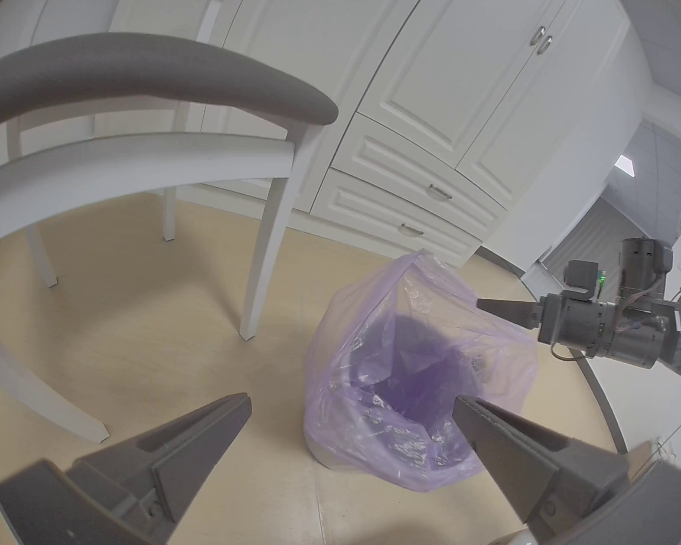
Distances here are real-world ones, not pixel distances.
The spot at pixel [333, 90] is how far from the spot at pixel [240, 223]? -> around 49.6 cm
The spot at pixel [236, 191] is how far from the spot at pixel [368, 115]? -> around 47.2 cm
The spot at pixel [246, 444] is how far from the spot at pixel [501, 142]? -> around 111.1 cm
What's the depth to the spot at pixel [333, 90]? -> around 51.9 cm
